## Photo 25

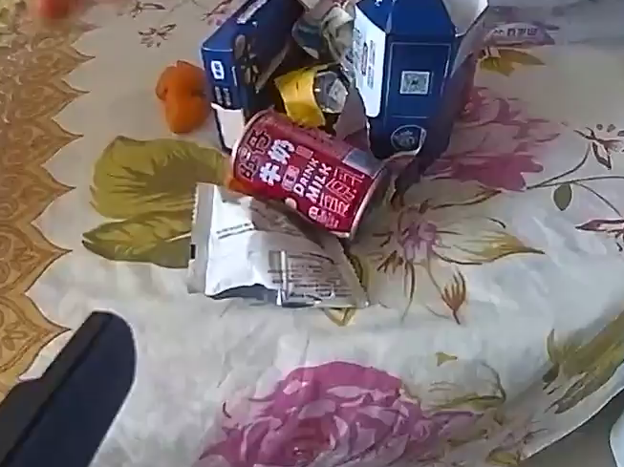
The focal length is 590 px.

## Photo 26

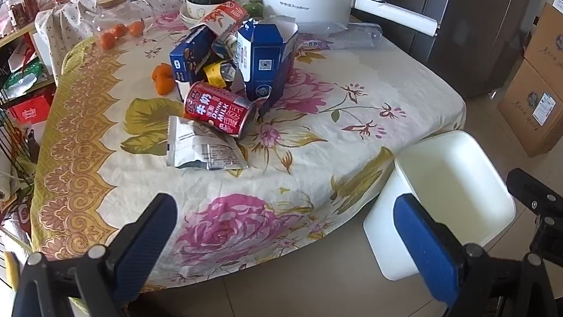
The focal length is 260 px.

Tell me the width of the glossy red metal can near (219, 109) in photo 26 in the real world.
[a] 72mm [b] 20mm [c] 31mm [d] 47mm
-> d
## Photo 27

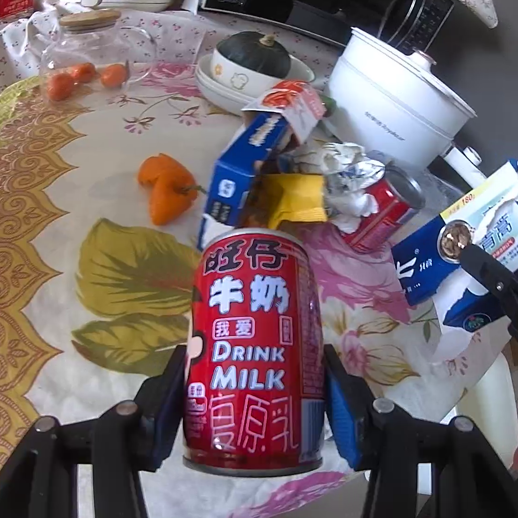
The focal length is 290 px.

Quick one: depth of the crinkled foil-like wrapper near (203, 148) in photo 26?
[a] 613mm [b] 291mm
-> b
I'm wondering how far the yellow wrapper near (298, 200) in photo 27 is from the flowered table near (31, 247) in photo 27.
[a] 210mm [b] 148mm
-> a
